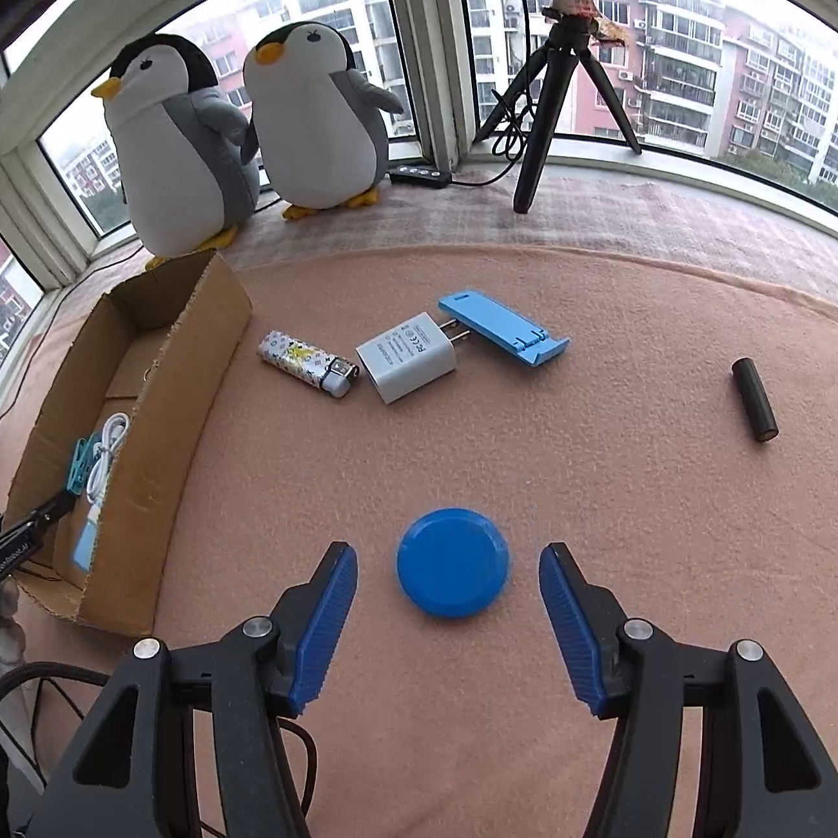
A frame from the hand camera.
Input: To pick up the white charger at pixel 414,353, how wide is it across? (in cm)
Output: 4.8 cm
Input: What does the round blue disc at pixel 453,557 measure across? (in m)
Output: 0.049 m
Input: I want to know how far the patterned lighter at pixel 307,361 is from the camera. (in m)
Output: 0.234 m
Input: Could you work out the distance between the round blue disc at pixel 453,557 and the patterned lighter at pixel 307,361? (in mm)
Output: 150 mm
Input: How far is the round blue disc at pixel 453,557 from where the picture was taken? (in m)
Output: 0.169 m
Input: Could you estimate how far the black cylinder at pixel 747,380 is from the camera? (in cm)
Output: 19.0 cm
